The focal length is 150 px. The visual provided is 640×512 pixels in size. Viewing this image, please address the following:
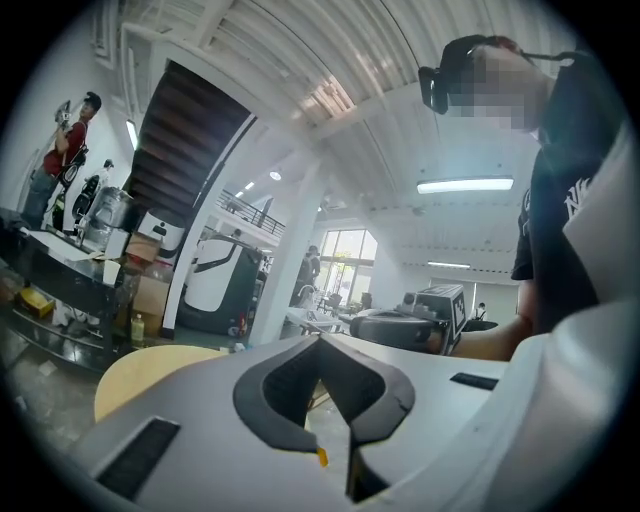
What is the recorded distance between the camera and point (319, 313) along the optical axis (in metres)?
1.983

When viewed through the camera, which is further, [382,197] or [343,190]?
[382,197]

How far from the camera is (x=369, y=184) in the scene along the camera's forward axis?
2.281 meters

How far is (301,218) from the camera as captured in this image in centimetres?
159.2

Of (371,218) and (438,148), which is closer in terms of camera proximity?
(438,148)

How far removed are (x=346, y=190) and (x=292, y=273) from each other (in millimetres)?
1563

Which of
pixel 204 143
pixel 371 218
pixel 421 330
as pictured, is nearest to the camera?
pixel 421 330

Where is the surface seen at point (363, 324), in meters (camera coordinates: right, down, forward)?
(0.049, 0.077, 0.155)

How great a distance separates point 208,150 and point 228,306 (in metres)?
2.043

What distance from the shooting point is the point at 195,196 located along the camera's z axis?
2.006m

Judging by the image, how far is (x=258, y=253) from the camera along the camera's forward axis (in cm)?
170.1

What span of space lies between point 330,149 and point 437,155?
54.39 inches

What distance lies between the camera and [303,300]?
1.896 m

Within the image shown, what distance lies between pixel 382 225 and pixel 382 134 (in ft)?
7.331

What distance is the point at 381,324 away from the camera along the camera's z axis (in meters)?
0.153

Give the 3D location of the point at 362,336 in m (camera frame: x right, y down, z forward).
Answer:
(0.047, 0.090, 0.152)

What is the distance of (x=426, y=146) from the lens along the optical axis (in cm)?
131.3
